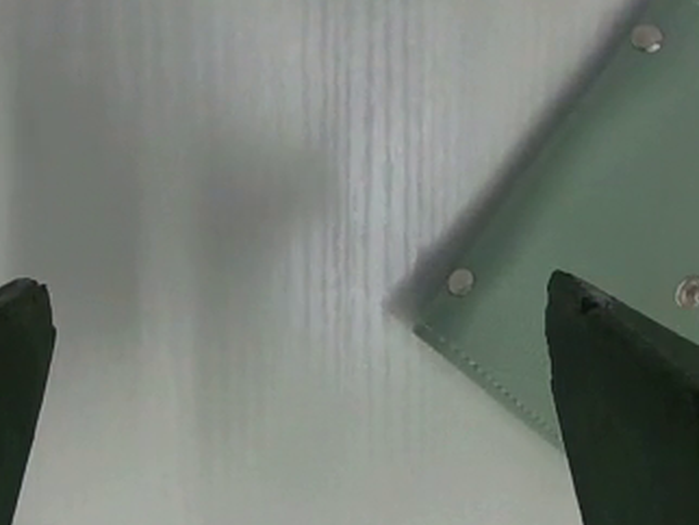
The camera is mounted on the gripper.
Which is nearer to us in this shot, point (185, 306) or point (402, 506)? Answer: point (185, 306)
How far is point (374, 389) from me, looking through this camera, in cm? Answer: 20.7
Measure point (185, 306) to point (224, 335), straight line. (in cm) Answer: 1.1
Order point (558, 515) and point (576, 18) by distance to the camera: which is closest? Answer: point (576, 18)
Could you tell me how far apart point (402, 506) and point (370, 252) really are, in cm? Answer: 6.8
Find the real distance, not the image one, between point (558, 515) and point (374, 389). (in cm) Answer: 7.1
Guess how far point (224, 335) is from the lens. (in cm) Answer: 18.9
